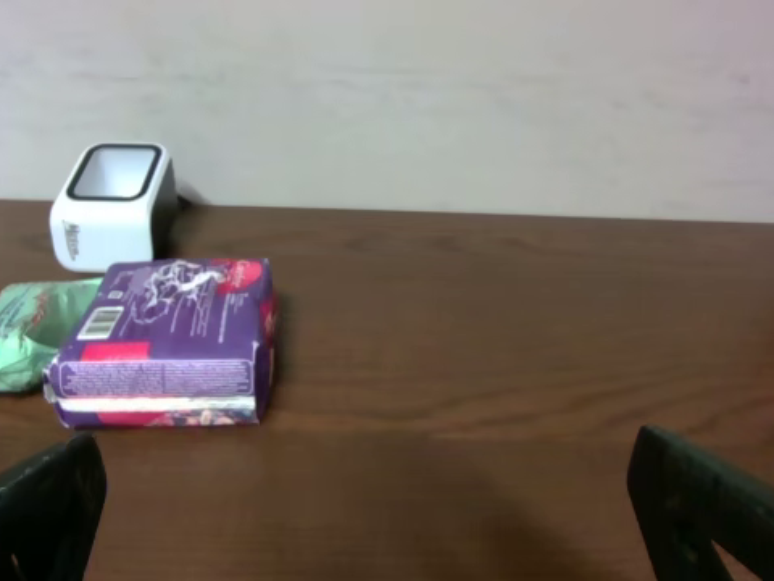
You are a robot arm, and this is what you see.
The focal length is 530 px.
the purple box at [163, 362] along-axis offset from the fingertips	17.4cm
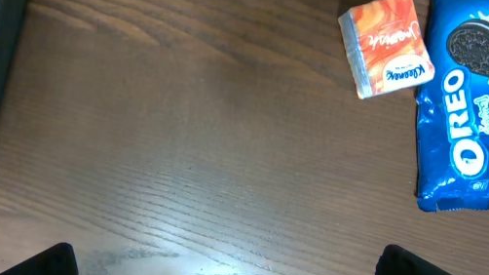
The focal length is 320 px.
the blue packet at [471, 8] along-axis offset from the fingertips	19.8cm
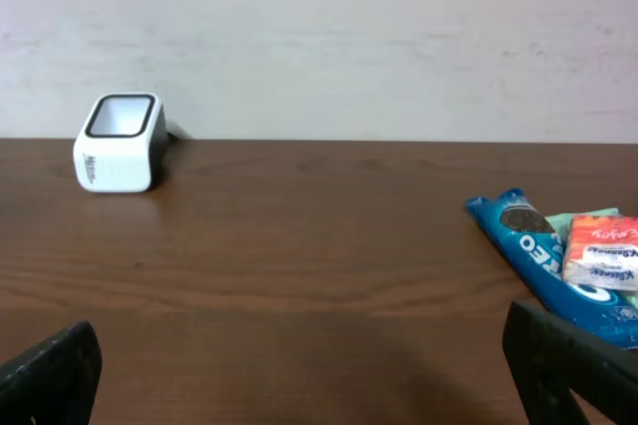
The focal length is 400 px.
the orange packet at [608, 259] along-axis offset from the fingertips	18.1cm
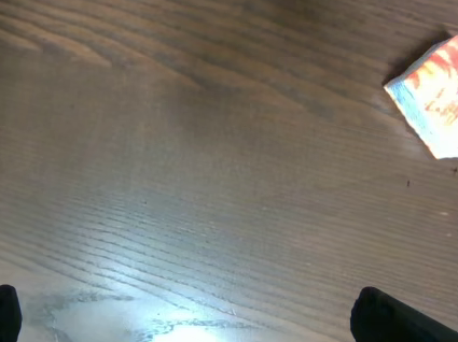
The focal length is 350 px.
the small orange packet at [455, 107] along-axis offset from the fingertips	17.9cm
